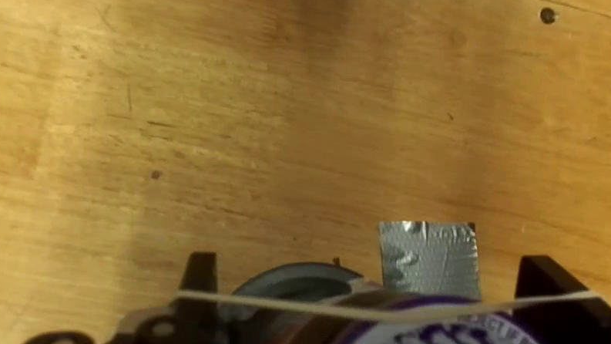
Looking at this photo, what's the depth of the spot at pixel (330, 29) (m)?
0.290 meters

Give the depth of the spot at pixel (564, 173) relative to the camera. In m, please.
0.300 meters

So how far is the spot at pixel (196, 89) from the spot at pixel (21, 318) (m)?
0.129 meters

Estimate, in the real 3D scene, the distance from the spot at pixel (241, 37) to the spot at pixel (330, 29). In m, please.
0.046 meters

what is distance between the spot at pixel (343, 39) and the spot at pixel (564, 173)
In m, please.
0.132 meters

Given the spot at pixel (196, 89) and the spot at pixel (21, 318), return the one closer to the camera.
The spot at pixel (21, 318)

